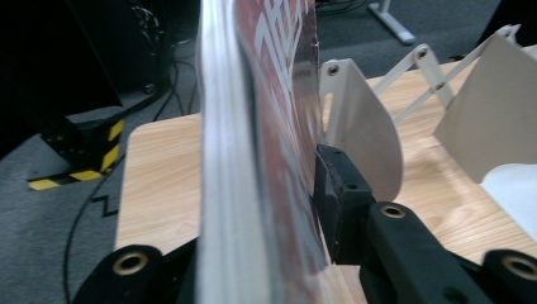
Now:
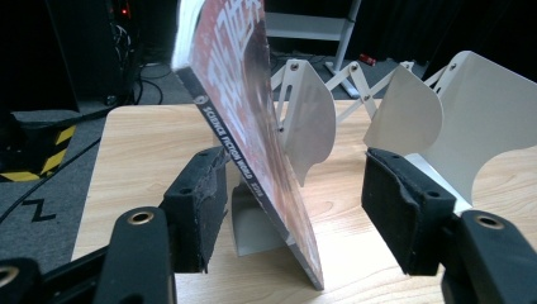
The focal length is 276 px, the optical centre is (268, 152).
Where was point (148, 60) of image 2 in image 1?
[179, 37]
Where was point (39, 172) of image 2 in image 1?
[100, 170]
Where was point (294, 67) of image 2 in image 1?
[333, 71]
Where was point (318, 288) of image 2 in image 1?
out of view
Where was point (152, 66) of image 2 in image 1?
[184, 44]
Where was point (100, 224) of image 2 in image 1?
hidden
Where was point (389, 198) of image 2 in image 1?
on the gripper
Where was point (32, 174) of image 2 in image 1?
[95, 172]
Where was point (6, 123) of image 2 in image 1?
[64, 128]
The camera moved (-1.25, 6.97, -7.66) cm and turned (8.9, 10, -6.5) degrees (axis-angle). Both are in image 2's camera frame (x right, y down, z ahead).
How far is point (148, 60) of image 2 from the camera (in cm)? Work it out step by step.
Match in image 1: (179, 37)
Lens distortion: small
Corrected for the turn = (179, 37) rotated by (-8.9, -10, 6.5) degrees = (141, 67)
Disparity in x = 141 - 148 = -7 px, too small to triangulate
Depth: about 181.5 cm
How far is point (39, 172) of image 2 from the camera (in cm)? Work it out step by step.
Match in image 1: (100, 170)
Lens distortion: small
Corrected for the turn = (100, 170) rotated by (-8.9, -10, 6.5) degrees = (17, 194)
Disparity in x = 17 - 39 = -22 px
Pixels from centre = 17 - 268 = -251 px
Depth = (focal length * move right - pixels from centre * move ahead) / disparity = (276 * (-1.25) - (-251) * (-7.66)) / (-22) = (-345 - 1922.66) / (-22) = -2267.66 / (-22) = 103.1 cm
